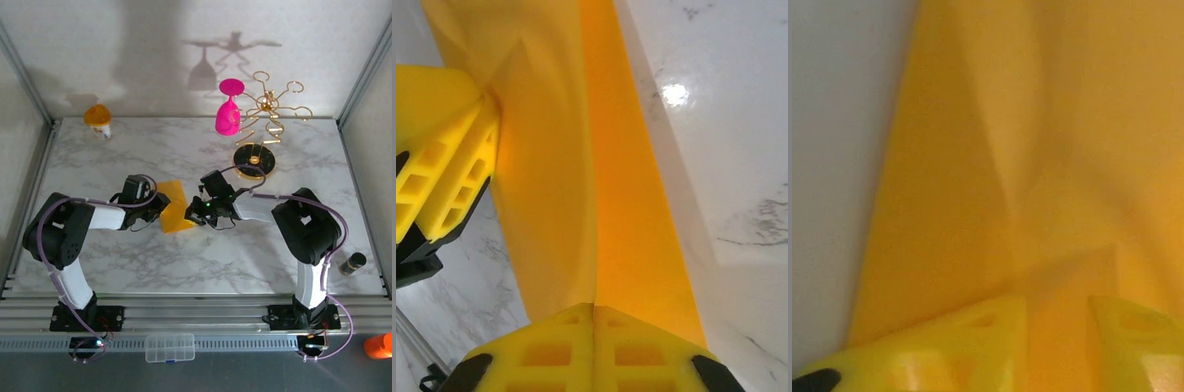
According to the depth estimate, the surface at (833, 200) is 0.066 m from the camera.
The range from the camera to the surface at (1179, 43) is 0.104 m.
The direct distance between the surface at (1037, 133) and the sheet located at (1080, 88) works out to 0.012 m.
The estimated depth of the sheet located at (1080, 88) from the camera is 0.088 m.
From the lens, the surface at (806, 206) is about 0.064 m away.
